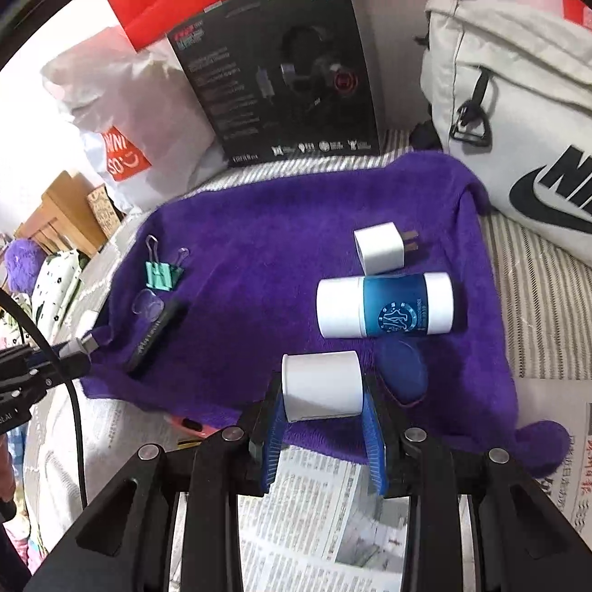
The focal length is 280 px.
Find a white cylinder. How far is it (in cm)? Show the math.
Pixel: (322, 387)
Edges: (282, 389), (362, 382)
Size in pixels = √((362 - 282)² + (389 - 382)²) = 80 px
Real size ≈ 3.2 cm
Depth = focal length × real size / size in pixels = 280 × 3.2 / 80 = 11.2 cm
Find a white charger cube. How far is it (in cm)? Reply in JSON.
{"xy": [380, 248], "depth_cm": 17.7}
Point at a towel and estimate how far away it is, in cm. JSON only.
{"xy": [264, 228], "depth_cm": 25.3}
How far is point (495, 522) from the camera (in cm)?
4.1
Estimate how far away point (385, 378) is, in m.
0.126
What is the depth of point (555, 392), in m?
0.124
